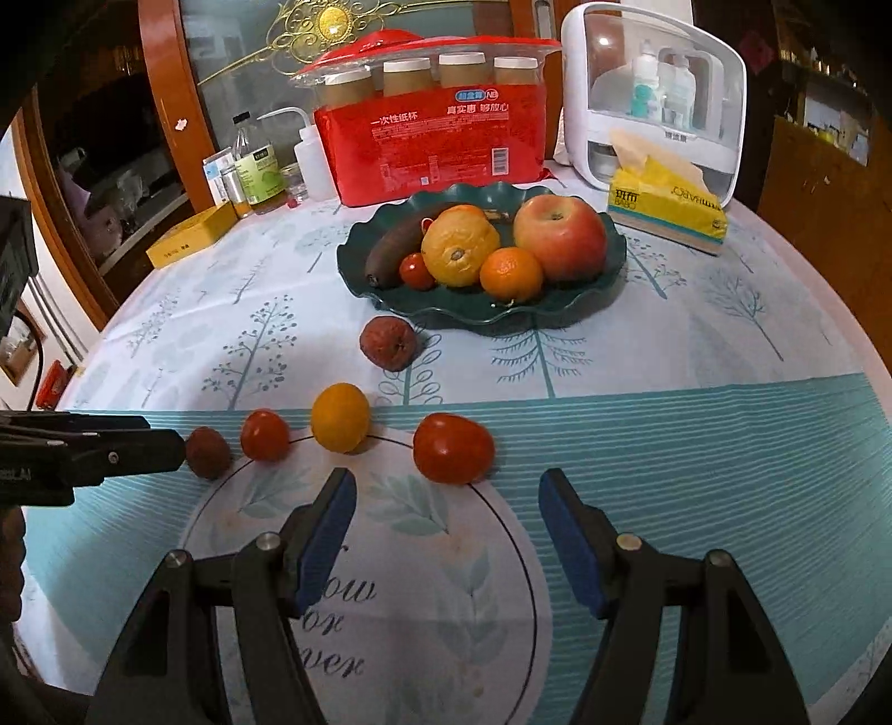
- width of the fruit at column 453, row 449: 4 cm.
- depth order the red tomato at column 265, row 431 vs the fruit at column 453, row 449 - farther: The red tomato.
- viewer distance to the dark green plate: 22 cm.
